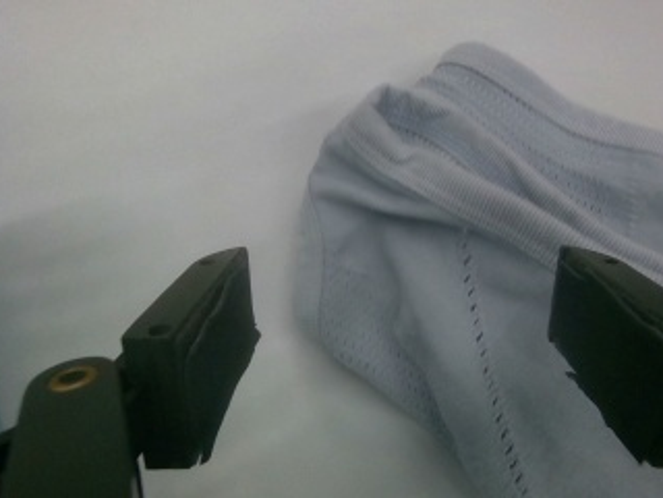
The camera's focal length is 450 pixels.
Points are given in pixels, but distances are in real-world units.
| the spot at (610, 349)–the spot at (409, 430) distance | 0.09 m. |
| the spot at (373, 21)–the spot at (181, 401) distance | 0.22 m. |
| the spot at (460, 206)–the spot at (30, 102) distance | 0.17 m. |
| the spot at (460, 206) camera range | 0.14 m. |
